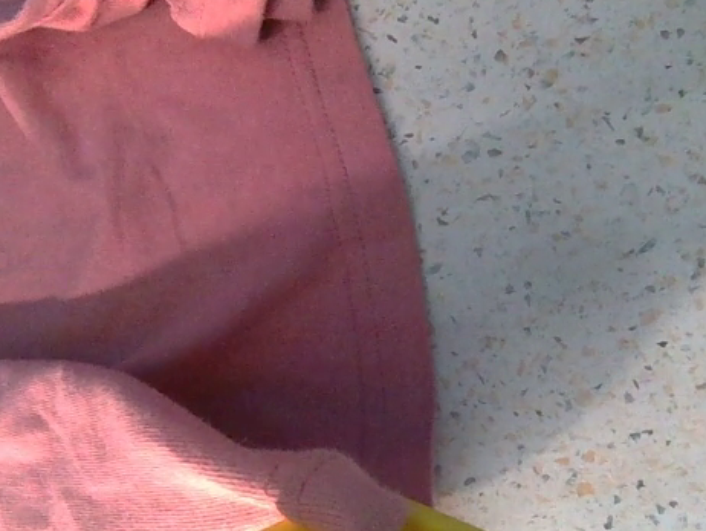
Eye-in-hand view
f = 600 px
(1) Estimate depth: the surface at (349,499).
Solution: 3.2 in or so.
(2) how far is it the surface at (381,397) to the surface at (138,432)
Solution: Around 2.5 in, point to point.
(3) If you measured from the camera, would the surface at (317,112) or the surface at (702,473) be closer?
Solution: The closer one is the surface at (702,473).
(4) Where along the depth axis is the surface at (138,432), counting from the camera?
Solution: About 5.8 in.
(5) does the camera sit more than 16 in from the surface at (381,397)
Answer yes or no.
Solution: No
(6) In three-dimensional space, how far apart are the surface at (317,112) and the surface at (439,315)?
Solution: Just about 2.6 in.
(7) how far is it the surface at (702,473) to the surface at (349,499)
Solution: I'd say 4.1 in.
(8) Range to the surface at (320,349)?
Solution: Around 6.8 in.
